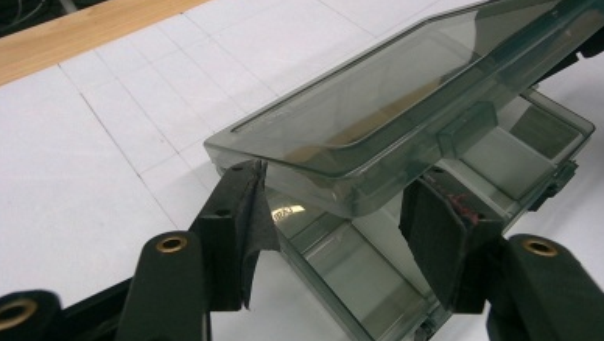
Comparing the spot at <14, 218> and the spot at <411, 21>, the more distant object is the spot at <411, 21>.
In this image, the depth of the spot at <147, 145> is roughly 24.4 centimeters.
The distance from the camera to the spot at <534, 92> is 22.4 centimeters.
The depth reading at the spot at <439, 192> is 8.4 centimeters.
